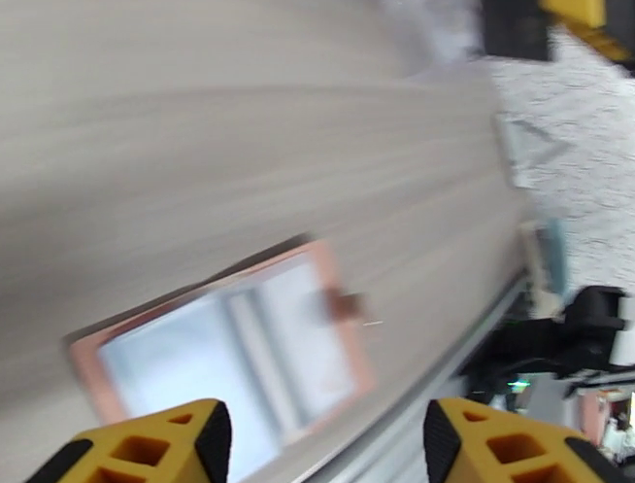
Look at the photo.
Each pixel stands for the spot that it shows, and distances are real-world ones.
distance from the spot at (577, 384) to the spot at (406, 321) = 64.1 centimetres
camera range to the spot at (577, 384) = 67.8 centimetres
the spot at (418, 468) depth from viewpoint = 30.6 centimetres
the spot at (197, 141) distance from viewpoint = 21.6 centimetres
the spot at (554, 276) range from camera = 54.4 centimetres
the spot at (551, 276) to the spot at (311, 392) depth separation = 31.1 centimetres
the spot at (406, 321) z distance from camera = 32.1 centimetres
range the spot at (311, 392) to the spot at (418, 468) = 15.8 centimetres
